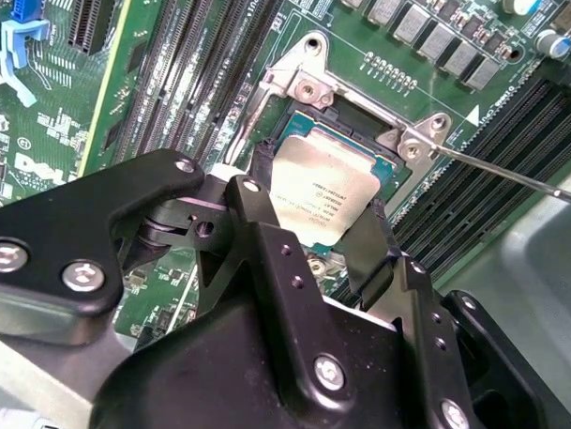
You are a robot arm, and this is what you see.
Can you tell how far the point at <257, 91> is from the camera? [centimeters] about 13.3 cm
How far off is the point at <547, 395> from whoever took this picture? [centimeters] about 8.8 cm
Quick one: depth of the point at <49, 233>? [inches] about 2.6 in
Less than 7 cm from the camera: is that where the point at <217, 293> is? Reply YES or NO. NO
